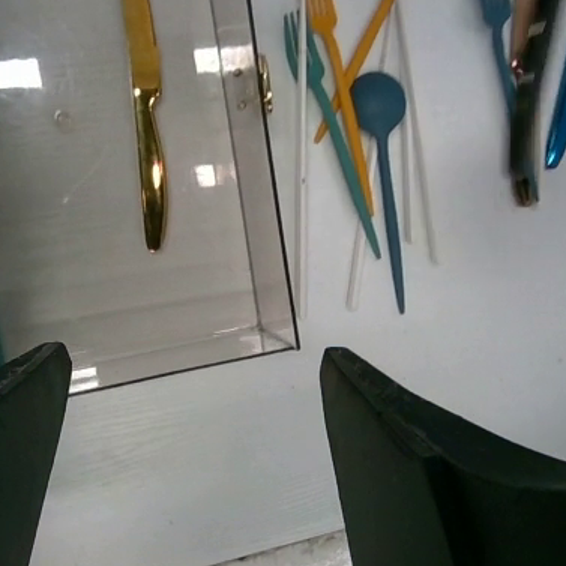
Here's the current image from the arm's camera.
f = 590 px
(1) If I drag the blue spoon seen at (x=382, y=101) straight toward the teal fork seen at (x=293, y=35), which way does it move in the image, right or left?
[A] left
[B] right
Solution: A
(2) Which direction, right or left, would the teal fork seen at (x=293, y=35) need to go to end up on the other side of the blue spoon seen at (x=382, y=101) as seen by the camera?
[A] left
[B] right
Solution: B
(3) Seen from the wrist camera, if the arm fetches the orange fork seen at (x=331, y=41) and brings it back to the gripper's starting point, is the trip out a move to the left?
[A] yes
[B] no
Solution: B
